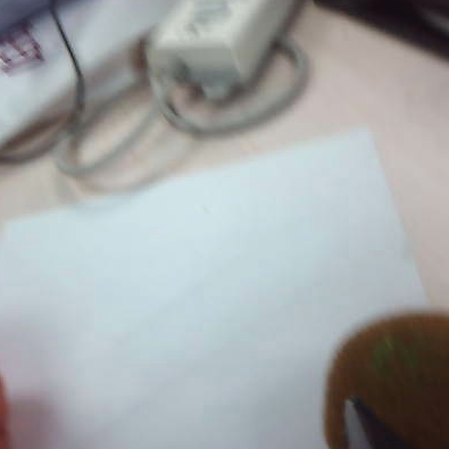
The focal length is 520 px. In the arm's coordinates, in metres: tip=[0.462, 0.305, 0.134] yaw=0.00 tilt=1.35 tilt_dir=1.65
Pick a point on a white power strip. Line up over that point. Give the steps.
White power strip: pixel (211, 44)
Where the gripper would land: below the image
Error right in the image ~ 0.000 m
Error up in the image ~ 0.216 m
Image right, in the arm's axes = (cos(yaw), sin(yaw)) = (cos(0.00), sin(0.00)) = (1.000, 0.000)
Image up, in the arm's axes = (-sin(yaw), cos(yaw)) = (0.000, 1.000)
Move = error right * image right + error up * image up = 0.000 * (1.000, 0.000) + 0.216 * (0.000, 1.000) = (0.000, 0.216) m
New position = tip + move = (0.462, 0.305) + (0.000, 0.216) = (0.462, 0.521) m
Distance to move = sqrt(0.000**2 + 0.216**2) = 0.216 m
Lined up before moving (within 0.02 m)? 0.216 >= 0.02, so no
